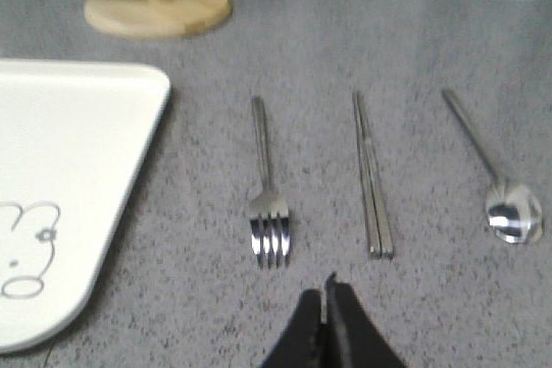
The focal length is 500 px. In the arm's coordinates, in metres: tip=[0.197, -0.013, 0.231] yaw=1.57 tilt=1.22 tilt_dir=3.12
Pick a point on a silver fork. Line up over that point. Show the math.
Silver fork: pixel (267, 209)
Spot straight below the gripper: below the image
Offset right in the image ~ -0.032 m
Offset up in the image ~ 0.158 m
Image right, in the arm's axes = (cos(yaw), sin(yaw)) = (cos(1.57), sin(1.57)) = (0.001, 1.000)
Image up, in the arm's axes = (-sin(yaw), cos(yaw)) = (-1.000, 0.001)
Move = offset right * image right + offset up * image up = -0.032 * (0.001, 1.000) + 0.158 * (-1.000, 0.001) = (-0.158, -0.032) m
Goal = tip + move = (0.197, -0.013) + (-0.158, -0.032) = (0.039, -0.045) m
Length of the move = sqrt((-0.158)**2 + (-0.032)**2) = 0.161 m
Already lined up (within 0.02 m)? 0.161 >= 0.02, so no
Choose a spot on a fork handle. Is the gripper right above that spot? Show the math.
Fork handle: pixel (256, 102)
Spot straight below the gripper: below the image
Offset right in the image ~ -0.050 m
Offset up in the image ~ 0.287 m
Image right, in the arm's axes = (cos(yaw), sin(yaw)) = (cos(1.57), sin(1.57)) = (0.001, 1.000)
Image up, in the arm's axes = (-sin(yaw), cos(yaw)) = (-1.000, 0.001)
Move = offset right * image right + offset up * image up = -0.050 * (0.001, 1.000) + 0.287 * (-1.000, 0.001) = (-0.287, -0.050) m
Goal = tip + move = (0.197, -0.013) + (-0.287, -0.050) = (-0.090, -0.063) m
Length of the move = sqrt((-0.287)**2 + (-0.050)**2) = 0.291 m
Lined up (within 0.02 m)? 0.291 >= 0.02, so no
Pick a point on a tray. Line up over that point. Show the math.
Tray: pixel (74, 122)
Spot straight below the gripper: below the image
Offset right in the image ~ -0.180 m
Offset up in the image ~ 0.248 m
Image right, in the arm's axes = (cos(yaw), sin(yaw)) = (cos(1.57), sin(1.57)) = (0.001, 1.000)
Image up, in the arm's axes = (-sin(yaw), cos(yaw)) = (-1.000, 0.001)
Move = offset right * image right + offset up * image up = -0.180 * (0.001, 1.000) + 0.248 * (-1.000, 0.001) = (-0.248, -0.180) m
Goal = tip + move = (0.197, -0.013) + (-0.248, -0.180) = (-0.051, -0.193) m
Length of the move = sqrt((-0.248)**2 + (-0.180)**2) = 0.306 m
Already lined up (within 0.02 m)? 0.306 >= 0.02, so no
